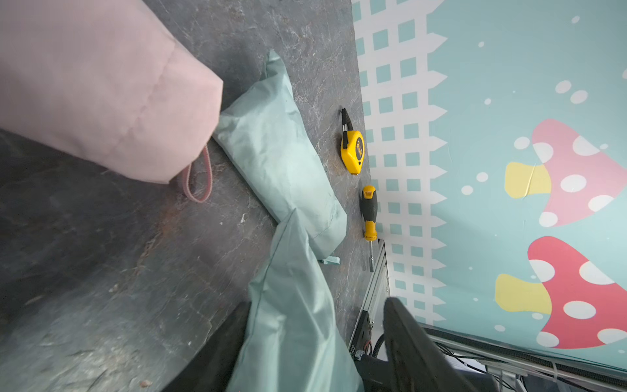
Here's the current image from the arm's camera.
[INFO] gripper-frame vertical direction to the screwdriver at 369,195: Down
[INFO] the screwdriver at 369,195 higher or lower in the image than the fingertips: Higher
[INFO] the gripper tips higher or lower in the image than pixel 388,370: Higher
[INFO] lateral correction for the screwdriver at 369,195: Right
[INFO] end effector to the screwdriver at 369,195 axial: 12.5 in
